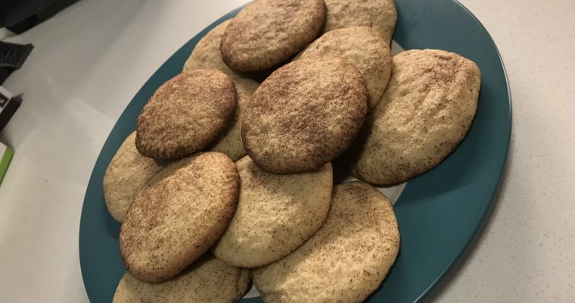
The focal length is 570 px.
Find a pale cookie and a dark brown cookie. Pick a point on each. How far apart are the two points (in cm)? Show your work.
Pale cookie: pixel (418, 116), depth ≈ 28.4 cm
Dark brown cookie: pixel (305, 114), depth ≈ 29.3 cm
Difference in the image plane ≈ 5.6 cm
Depth difference = 29.3 - 28.4 = 0.9 cm
Straight-line distance = √(difference in the image plane² + depth difference²) = √(5.6² + 0.9²) = 5.7 cm
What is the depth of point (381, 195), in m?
0.294
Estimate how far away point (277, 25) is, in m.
0.346
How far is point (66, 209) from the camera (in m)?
0.433
